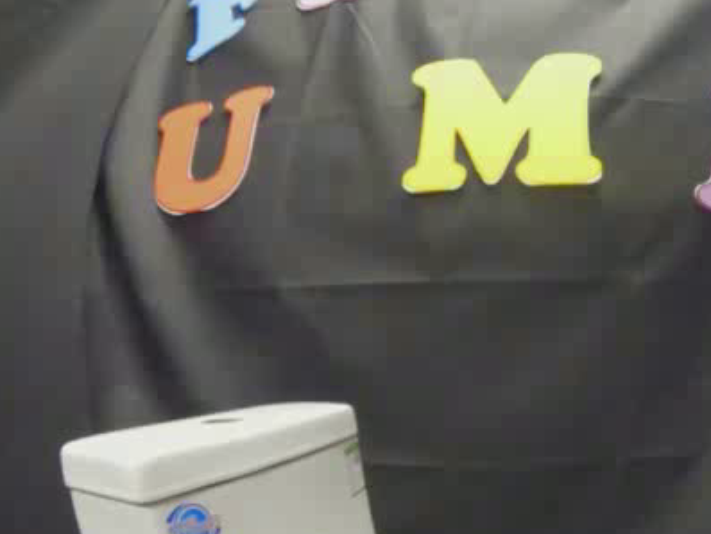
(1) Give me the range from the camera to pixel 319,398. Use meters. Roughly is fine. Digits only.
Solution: 1.2
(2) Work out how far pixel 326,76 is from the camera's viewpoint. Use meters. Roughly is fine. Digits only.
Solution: 1.3
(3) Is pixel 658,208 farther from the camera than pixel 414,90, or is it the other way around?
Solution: pixel 414,90
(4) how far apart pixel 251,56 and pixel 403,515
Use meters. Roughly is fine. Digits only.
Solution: 1.3
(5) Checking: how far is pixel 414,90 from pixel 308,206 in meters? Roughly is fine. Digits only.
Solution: 0.3
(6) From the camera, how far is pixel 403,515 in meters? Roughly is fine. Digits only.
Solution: 1.1
